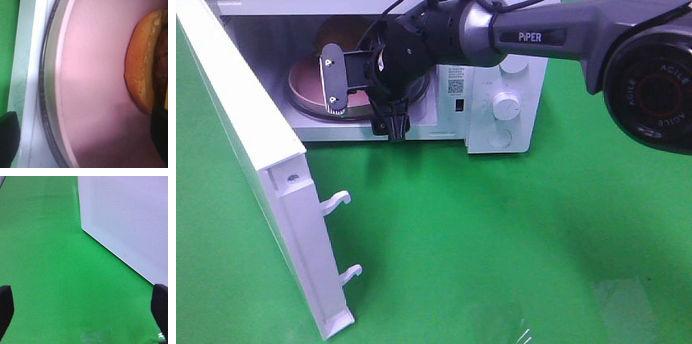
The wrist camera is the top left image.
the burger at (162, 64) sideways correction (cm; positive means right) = 6.9
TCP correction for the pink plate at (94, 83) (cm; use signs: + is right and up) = [1.1, 0.6]
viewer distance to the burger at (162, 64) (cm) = 16.2
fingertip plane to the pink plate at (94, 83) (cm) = 4.6
